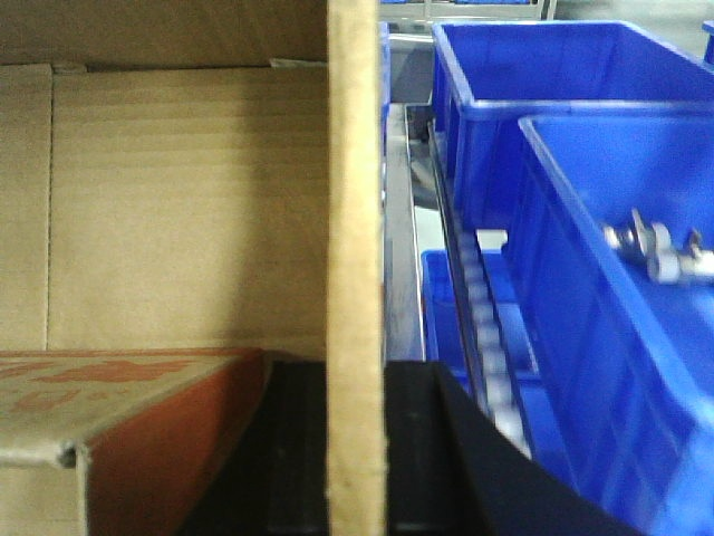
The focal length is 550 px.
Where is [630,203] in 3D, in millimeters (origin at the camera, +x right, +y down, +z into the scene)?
(321, -55, 654)

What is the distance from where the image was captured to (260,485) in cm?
7.6

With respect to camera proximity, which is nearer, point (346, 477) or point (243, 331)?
point (346, 477)

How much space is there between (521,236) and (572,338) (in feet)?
0.59

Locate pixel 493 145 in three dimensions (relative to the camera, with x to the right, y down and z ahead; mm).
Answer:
(159, -122, 647)

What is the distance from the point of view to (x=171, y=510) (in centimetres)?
16.4

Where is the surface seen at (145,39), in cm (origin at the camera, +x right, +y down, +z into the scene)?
(-9.2, -9.2, 24.2)

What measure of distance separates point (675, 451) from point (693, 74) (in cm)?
66.4

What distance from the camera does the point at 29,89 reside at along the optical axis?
0.28 meters

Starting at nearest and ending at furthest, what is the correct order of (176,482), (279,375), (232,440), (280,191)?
(279,375)
(176,482)
(232,440)
(280,191)

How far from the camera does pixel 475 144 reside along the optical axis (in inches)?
25.59

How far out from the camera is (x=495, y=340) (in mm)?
553

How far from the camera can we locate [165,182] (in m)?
0.27

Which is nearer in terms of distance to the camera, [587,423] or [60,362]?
[60,362]

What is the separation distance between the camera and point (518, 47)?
1009mm

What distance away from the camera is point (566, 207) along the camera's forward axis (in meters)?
0.45

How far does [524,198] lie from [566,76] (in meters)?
0.56

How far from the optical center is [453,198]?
0.75 metres

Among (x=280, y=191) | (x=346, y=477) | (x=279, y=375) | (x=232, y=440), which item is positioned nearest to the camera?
(x=346, y=477)

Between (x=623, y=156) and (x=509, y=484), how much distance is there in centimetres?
62.8

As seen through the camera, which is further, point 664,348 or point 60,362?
point 664,348

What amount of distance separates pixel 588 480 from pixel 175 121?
0.36 meters

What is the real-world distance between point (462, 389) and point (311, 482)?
0.117 ft
